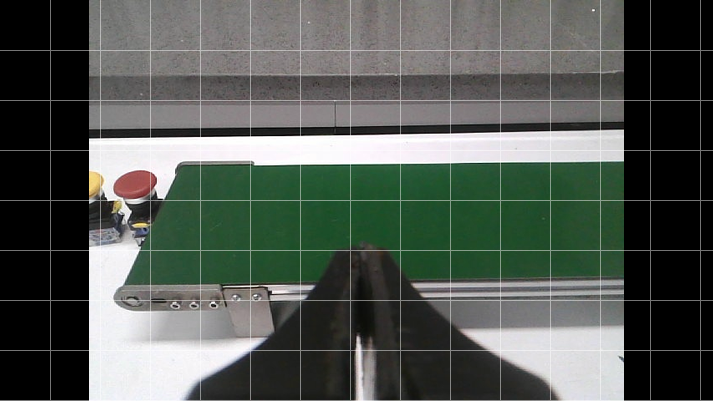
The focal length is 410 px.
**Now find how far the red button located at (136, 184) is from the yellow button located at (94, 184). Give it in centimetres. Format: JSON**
{"answer_cm": 4.1}

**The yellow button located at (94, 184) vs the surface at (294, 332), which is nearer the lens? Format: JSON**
{"answer": "surface at (294, 332)"}

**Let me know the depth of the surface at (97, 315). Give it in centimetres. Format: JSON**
{"answer_cm": 37.1}

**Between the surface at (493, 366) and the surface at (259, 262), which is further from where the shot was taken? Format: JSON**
{"answer": "surface at (259, 262)"}

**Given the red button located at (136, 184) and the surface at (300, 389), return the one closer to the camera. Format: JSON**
{"answer": "surface at (300, 389)"}

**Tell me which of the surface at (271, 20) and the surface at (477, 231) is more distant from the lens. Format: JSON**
{"answer": "surface at (271, 20)"}

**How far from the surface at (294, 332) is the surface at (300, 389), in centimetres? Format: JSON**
{"answer_cm": 1.7}

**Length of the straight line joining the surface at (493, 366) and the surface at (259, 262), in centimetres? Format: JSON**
{"answer_cm": 29.1}

